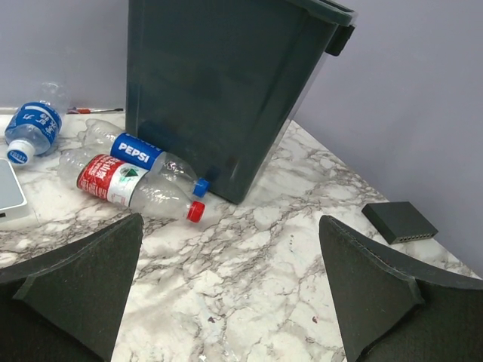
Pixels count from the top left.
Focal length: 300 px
In the gripper's forward direction, the gap from the tips to the bottle at <123, 184> measures 19cm.
The red label is at a depth of 43cm.
The sideways correction needed to align the end effector with the bottle at <123, 184> is 17cm to the left.
With respect to the fingers, the red label is located on the left.
